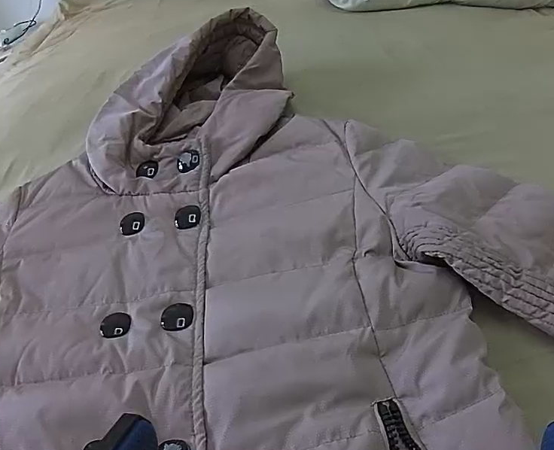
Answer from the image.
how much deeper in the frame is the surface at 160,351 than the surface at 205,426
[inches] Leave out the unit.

1.9

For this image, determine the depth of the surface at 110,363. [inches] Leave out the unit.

11.8

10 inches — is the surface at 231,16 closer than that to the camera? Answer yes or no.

No.

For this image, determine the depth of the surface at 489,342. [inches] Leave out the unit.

11.6

